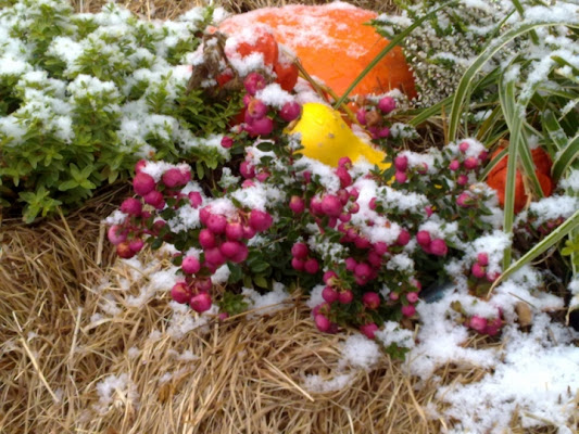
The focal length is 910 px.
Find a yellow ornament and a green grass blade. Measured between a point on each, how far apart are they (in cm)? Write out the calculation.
Yellow ornament: pixel (332, 138), depth ~ 102.2 cm
Green grass blade: pixel (512, 161), depth ~ 90.0 cm
Difference across the image ~ 17.5 cm
Depth difference = 102.2 - 90.0 = 12.2 cm
Distance = sqrt(difference across the image**2 + depth difference**2) = sqrt(17.5**2 + 12.2**2) = 21.3 cm
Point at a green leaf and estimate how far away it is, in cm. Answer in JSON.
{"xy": [481, 63], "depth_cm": 98.4}
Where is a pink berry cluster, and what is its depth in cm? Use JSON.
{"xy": [142, 217], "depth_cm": 83.4}
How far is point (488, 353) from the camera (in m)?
0.874
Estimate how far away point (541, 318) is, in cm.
89.6
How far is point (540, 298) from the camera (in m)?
0.900
